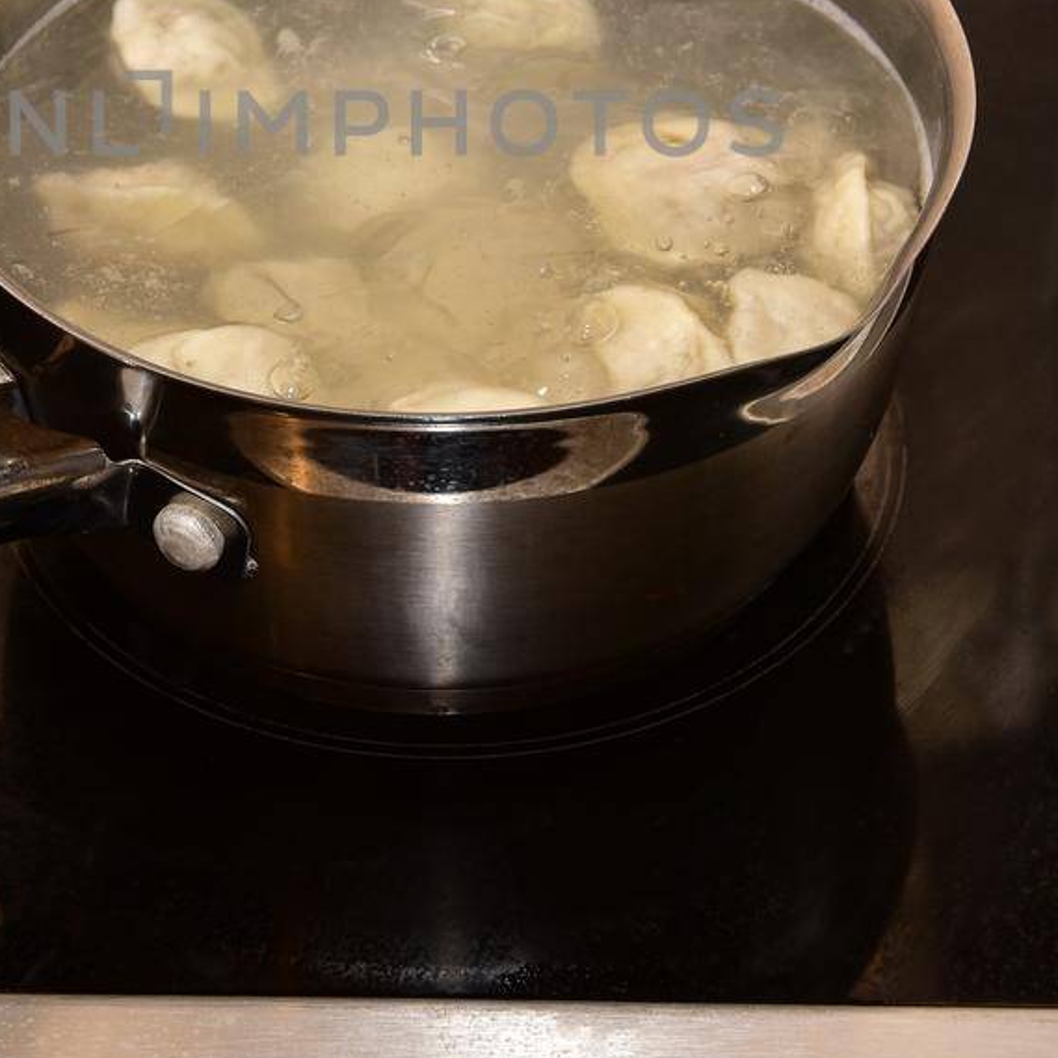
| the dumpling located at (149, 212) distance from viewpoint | 0.655m |
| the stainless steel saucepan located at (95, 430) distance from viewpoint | 0.594m |
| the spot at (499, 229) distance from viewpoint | 0.654m |
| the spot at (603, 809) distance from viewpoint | 0.627m |
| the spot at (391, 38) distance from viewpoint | 0.695m |
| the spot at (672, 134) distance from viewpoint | 0.667m |
